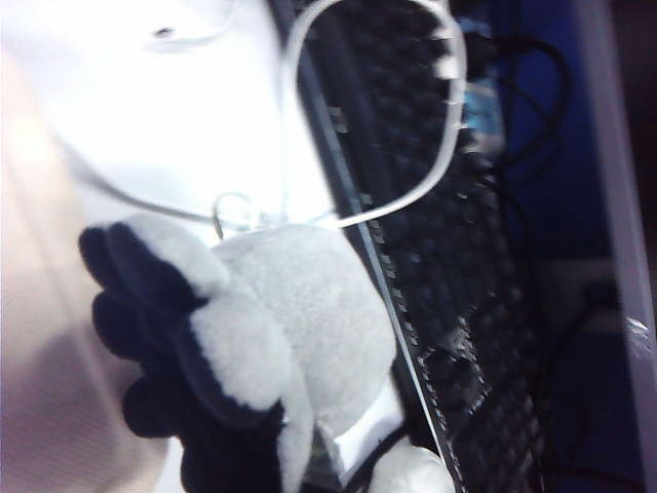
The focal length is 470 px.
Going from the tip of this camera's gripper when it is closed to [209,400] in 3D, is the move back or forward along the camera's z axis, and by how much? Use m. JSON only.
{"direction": "back", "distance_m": 0.025}

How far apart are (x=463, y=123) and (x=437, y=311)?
0.14m

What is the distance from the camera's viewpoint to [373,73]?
0.28 metres

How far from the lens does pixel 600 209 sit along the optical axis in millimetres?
409

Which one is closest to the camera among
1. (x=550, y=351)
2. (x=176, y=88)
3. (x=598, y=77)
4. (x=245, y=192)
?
(x=176, y=88)

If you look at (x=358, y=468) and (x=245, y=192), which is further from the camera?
(x=358, y=468)

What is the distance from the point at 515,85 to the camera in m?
0.43

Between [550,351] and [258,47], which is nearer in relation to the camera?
[258,47]

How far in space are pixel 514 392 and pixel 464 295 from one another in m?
0.10

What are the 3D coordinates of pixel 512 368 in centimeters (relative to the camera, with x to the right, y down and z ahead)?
(13.8, 9.6, 36.4)

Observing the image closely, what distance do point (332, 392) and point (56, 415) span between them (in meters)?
0.09

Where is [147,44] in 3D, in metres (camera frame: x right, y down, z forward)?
(-0.085, -0.091, 0.213)

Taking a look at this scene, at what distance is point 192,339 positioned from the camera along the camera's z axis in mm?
72

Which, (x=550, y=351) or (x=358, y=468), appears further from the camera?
(x=550, y=351)

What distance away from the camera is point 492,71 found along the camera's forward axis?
427 mm

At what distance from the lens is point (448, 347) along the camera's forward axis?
0.32m

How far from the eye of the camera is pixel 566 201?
43.7 centimetres

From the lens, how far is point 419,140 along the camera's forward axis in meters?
0.31

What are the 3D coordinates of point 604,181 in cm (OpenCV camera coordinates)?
(17.0, -4.0, 29.5)

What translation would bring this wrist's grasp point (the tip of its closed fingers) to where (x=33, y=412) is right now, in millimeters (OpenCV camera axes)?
(-72, 8, 30)

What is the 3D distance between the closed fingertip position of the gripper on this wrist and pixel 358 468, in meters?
0.22

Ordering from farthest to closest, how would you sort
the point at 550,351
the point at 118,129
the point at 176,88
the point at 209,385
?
1. the point at 550,351
2. the point at 176,88
3. the point at 118,129
4. the point at 209,385

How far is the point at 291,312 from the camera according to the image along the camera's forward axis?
9.1cm

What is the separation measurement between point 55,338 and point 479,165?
30.7 cm

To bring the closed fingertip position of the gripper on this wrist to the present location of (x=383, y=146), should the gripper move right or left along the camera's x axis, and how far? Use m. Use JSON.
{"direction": "right", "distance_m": 0.039}

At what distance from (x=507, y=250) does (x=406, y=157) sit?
135mm

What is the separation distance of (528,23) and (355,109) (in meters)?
0.22
